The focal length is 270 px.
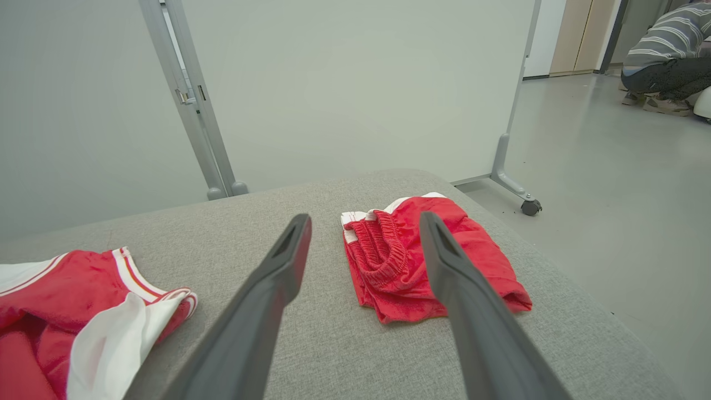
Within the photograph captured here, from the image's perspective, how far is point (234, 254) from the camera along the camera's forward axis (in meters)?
0.305

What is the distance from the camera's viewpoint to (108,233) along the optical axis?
36.1 centimetres

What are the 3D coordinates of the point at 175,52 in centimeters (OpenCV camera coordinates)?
(-38.0, -31.4, 56.8)

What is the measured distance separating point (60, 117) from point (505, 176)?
1281 mm

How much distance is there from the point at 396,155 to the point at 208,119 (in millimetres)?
520

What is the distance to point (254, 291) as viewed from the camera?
0.074 meters

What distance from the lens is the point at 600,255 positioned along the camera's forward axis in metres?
0.775

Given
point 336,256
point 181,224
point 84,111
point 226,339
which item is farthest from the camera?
point 84,111

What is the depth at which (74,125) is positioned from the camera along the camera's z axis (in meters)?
0.558

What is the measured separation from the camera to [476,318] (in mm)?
67

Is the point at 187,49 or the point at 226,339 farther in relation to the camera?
the point at 187,49

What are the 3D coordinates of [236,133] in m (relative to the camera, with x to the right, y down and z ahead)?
(-0.291, -0.166, 0.675)

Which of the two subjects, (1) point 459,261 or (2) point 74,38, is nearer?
(1) point 459,261

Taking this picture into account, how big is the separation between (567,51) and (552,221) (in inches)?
114.75

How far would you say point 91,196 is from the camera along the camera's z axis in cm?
62.6

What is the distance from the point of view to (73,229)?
37.6cm

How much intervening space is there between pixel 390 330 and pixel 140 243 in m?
0.323

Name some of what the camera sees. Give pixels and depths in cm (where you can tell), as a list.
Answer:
- black caster (530, 206): 93.5 cm
- pale partition panel (356, 84): 71.1 cm
- crouching person (667, 50)
